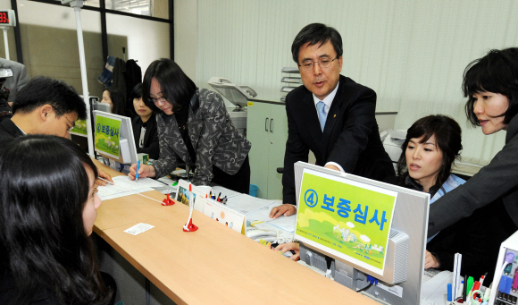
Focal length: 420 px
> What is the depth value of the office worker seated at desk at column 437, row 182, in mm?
1546 millimeters.
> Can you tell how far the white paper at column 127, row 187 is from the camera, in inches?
Depth: 74.8 inches.
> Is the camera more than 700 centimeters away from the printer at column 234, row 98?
No
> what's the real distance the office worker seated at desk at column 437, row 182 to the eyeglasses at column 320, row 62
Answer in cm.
My estimate is 61.1 centimeters.
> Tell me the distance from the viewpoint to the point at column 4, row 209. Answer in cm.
About 85.7 centimeters from the camera.
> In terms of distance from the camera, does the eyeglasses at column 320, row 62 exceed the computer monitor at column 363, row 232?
Yes
